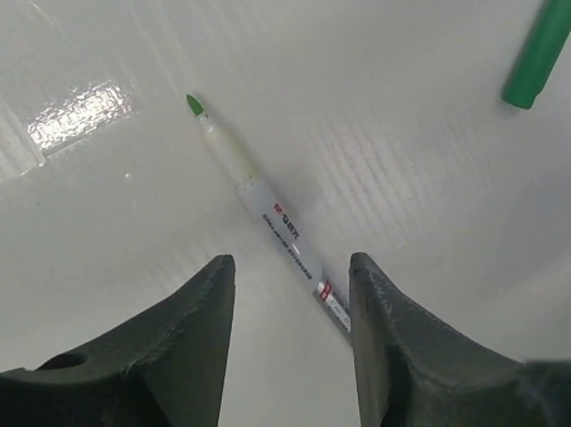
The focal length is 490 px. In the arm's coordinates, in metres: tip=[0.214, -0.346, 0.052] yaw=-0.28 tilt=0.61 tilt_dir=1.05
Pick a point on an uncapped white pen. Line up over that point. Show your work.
Uncapped white pen: at (262, 208)
Going straight down, the gripper lands at: (281, 228)
Gap right in the image ~ -0.006 m
Gap up in the image ~ 0.008 m
Image right, in the arm's axes = (cos(yaw), sin(yaw)) = (cos(-0.28), sin(-0.28)) = (0.961, -0.276)
Image up, in the arm's axes = (-sin(yaw), cos(yaw)) = (0.276, 0.961)
Move = gap right * image right + gap up * image up = -0.006 * (0.961, -0.276) + 0.008 * (0.276, 0.961) = (-0.004, 0.009) m
Target = tip + move = (0.214, -0.346) + (-0.004, 0.009) = (0.210, -0.337) m
Length of the move = sqrt((-0.004)**2 + 0.009**2) = 0.010 m
Lined up before moving (within 0.02 m)? 0.010 < 0.02, so yes
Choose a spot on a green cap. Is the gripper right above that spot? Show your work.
Green cap: at (542, 47)
Going straight down, the gripper lands at: (281, 228)
Gap right in the image ~ 0.093 m
Gap up in the image ~ 0.064 m
Image right, in the arm's axes = (cos(yaw), sin(yaw)) = (cos(-0.28), sin(-0.28)) = (0.961, -0.276)
Image up, in the arm's axes = (-sin(yaw), cos(yaw)) = (0.276, 0.961)
Move = gap right * image right + gap up * image up = 0.093 * (0.961, -0.276) + 0.064 * (0.276, 0.961) = (0.107, 0.036) m
Target = tip + move = (0.214, -0.346) + (0.107, 0.036) = (0.321, -0.310) m
Length of the move = sqrt(0.107**2 + 0.036**2) = 0.113 m
Lined up (within 0.02 m)? 0.113 >= 0.02, so no
